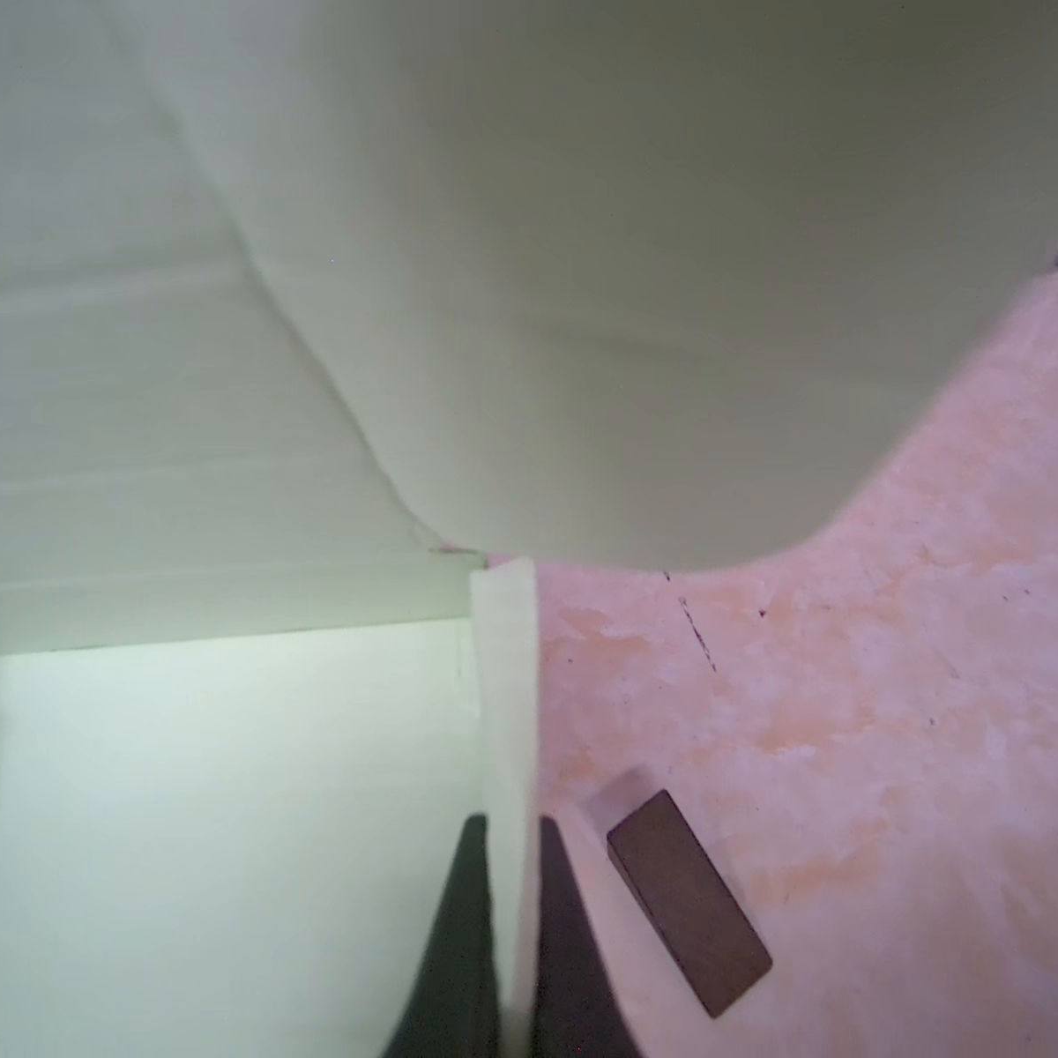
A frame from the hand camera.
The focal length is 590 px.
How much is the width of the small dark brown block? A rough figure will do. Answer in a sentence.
The small dark brown block is approximately 3 cm in width.
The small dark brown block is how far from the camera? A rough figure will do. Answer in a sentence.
The distance from the camera to the small dark brown block is 22 cm.
